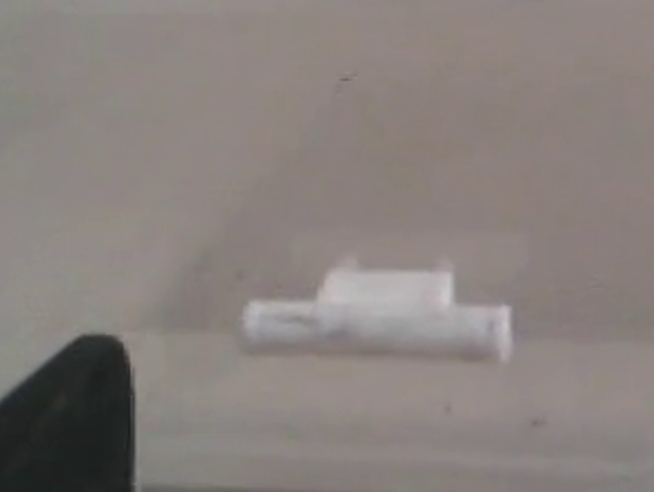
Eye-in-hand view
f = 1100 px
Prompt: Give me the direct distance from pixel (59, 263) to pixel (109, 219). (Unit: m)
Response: ~0.01m.

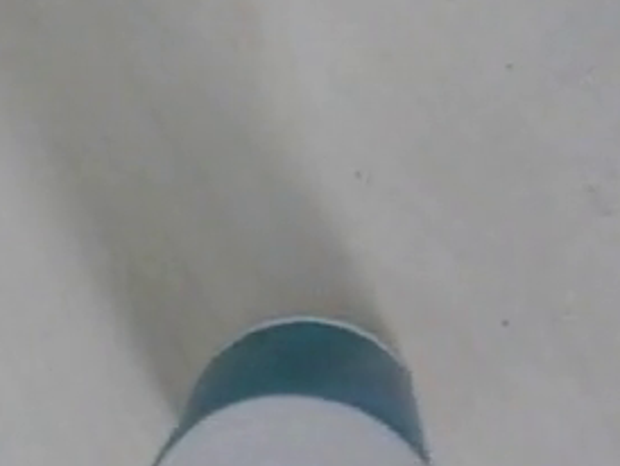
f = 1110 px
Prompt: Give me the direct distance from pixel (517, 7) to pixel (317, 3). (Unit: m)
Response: ~0.03m.

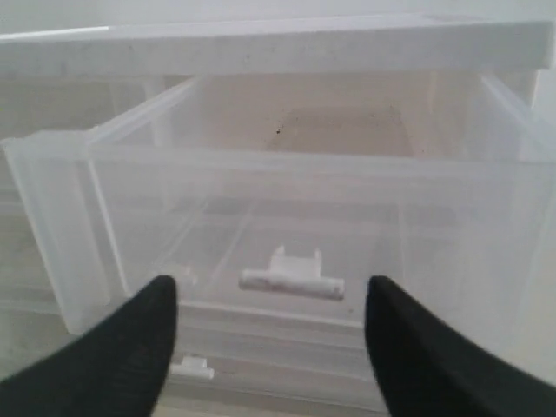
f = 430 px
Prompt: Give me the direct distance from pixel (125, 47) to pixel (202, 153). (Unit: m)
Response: ~0.06m.

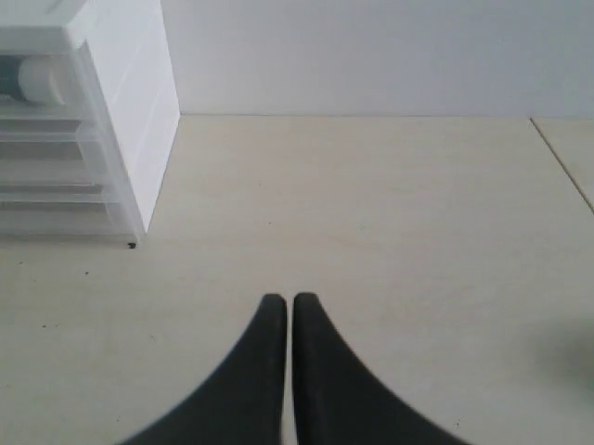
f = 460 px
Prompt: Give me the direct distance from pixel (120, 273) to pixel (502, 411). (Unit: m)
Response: ~0.36m.

